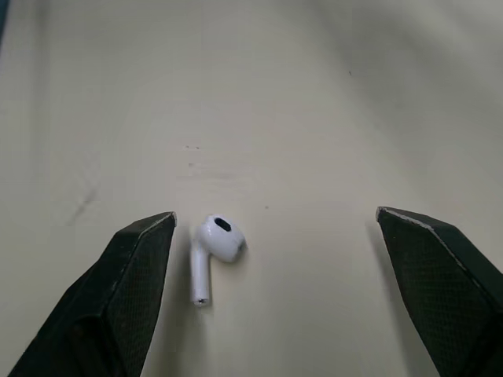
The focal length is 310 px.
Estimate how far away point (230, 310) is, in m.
0.105
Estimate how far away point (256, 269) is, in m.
0.111
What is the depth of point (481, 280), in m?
0.060
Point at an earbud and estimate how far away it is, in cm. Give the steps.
Pixel: (218, 239)
Endpoints: (192, 284), (230, 221)
Size in the image = sqrt((230 - 192)^2 + (284 - 221)^2) = 74 px
True size: about 2.5 cm
Distance = focal length * true size / size in the image = 310 * 2.5 / 74 = 10.5 cm
